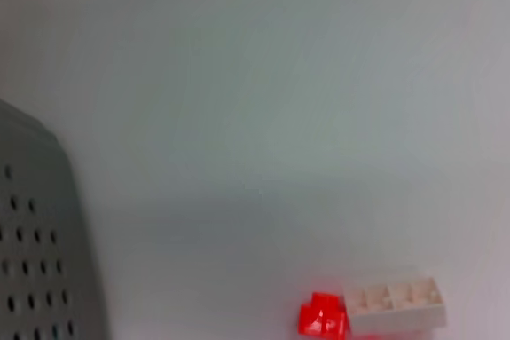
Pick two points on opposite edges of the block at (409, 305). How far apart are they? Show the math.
Actual size: about 3.0 cm
Opposite edges: (348, 314), (443, 300)
Size in pixels = sqrt((443 - 348)^2 + (314 - 300)^2) = 96 px
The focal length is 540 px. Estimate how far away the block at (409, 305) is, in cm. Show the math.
Distance from the camera = focal length * actual size / size in pixels = 540 * 3.0 / 96 = 16.9 cm
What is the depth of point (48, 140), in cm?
21.0
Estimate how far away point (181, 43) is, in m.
0.23
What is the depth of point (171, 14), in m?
0.23
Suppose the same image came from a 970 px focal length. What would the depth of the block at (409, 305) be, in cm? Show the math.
Distance from the camera = focal length * actual size / size in pixels = 970 * 3.0 / 96 = 30.3 cm
